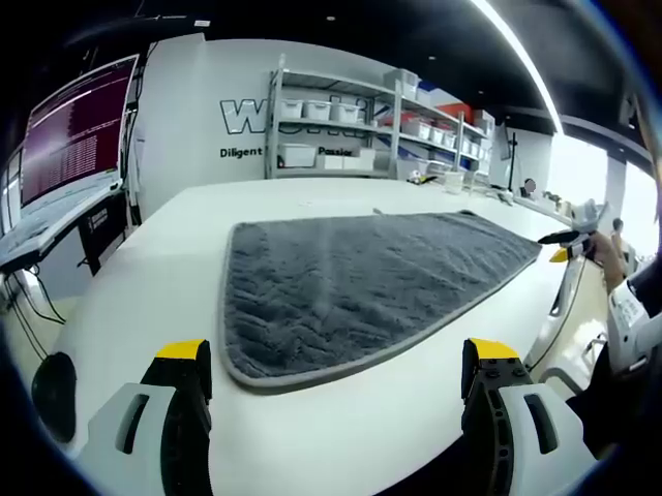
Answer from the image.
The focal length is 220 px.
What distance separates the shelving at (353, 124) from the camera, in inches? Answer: About 88.8 inches
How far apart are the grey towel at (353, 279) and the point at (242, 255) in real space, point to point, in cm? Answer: About 15.7 centimetres
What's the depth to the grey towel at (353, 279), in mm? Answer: About 256 millimetres
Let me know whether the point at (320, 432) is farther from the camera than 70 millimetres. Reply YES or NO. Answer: YES
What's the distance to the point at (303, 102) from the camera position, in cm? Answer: About 210.8 centimetres
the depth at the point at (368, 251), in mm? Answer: About 332 millimetres
